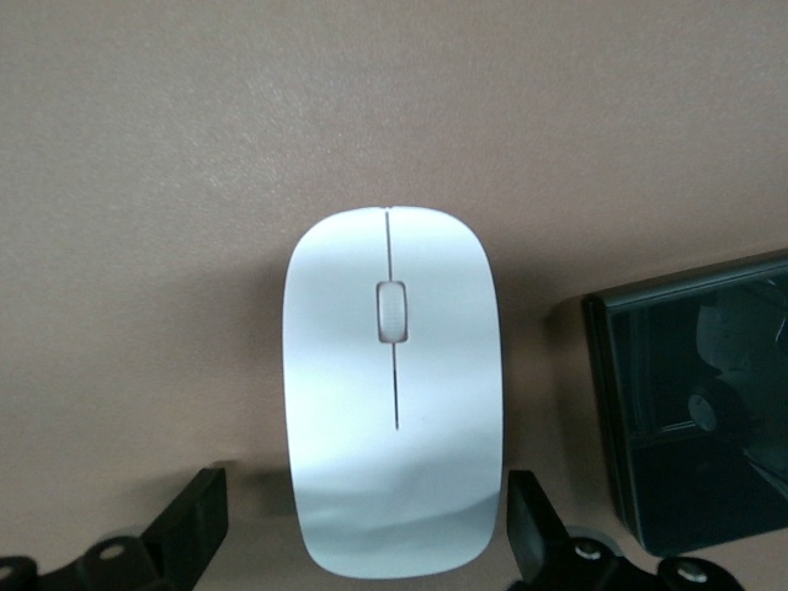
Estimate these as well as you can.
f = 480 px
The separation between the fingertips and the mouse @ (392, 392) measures 0.05m.
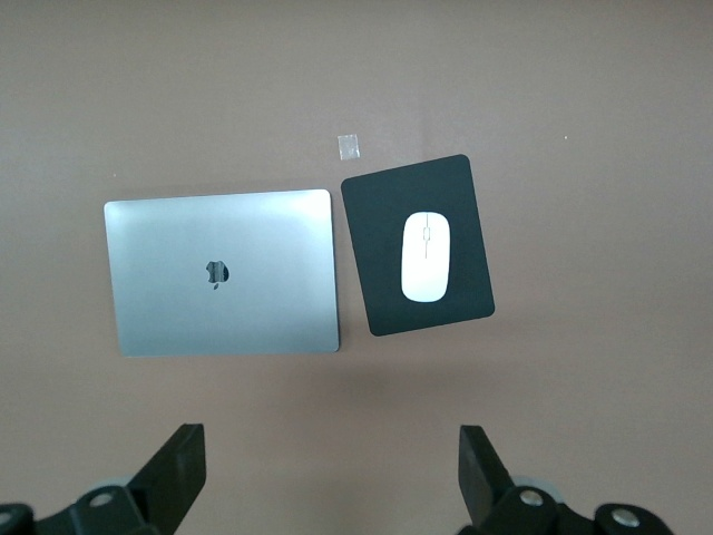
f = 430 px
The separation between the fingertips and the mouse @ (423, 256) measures 0.40m.
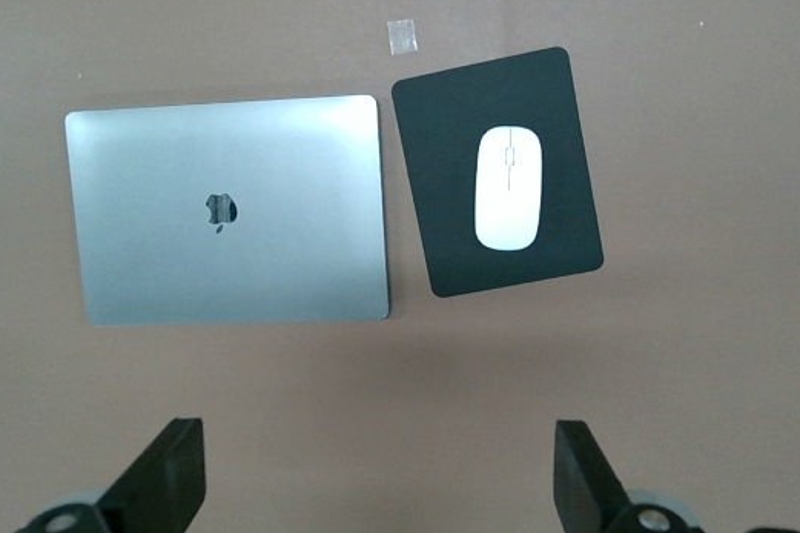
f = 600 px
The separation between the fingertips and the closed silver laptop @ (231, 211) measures 0.44m.
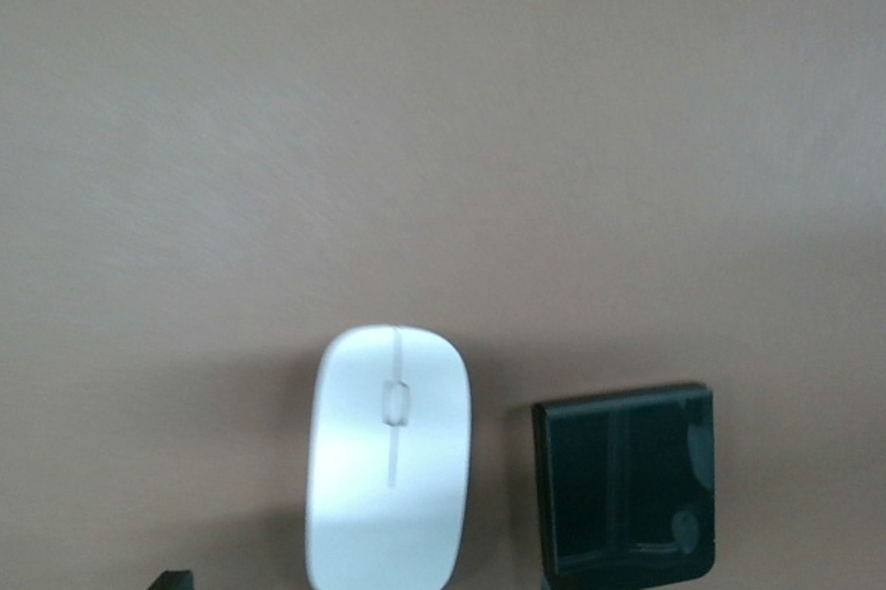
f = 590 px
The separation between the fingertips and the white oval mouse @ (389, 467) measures 0.06m.
